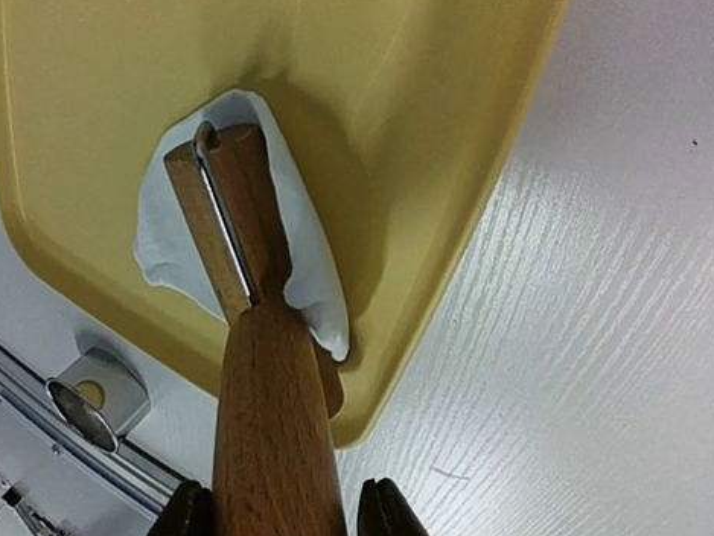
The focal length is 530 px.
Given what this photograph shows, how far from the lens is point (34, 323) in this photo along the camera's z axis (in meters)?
0.32

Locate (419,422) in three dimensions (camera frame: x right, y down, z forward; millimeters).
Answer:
(25, 61, 202)

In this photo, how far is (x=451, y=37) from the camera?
0.393ft

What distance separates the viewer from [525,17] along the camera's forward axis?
0.11 metres

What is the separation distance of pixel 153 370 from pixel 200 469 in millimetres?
92

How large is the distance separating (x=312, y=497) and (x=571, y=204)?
9.7 centimetres

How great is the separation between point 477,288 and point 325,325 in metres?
0.05

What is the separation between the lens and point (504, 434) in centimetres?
18.7

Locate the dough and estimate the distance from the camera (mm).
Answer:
(168, 236), 187 mm

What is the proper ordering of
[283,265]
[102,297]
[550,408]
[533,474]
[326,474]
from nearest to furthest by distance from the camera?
[326,474]
[283,265]
[550,408]
[533,474]
[102,297]

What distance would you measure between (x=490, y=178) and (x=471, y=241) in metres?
0.02

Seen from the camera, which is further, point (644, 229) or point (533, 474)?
point (533, 474)

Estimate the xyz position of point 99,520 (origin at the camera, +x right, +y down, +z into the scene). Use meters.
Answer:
(-0.285, 0.295, 0.503)

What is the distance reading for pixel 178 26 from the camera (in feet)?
0.48

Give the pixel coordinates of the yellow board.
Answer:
(279, 6)

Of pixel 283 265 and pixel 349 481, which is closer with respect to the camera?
pixel 283 265

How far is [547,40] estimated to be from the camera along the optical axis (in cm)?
11.1

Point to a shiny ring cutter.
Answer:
(96, 395)

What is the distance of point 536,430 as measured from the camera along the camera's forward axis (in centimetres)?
18.0

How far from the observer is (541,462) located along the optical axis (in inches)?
7.41

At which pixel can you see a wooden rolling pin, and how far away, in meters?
(229, 220), 0.139 meters
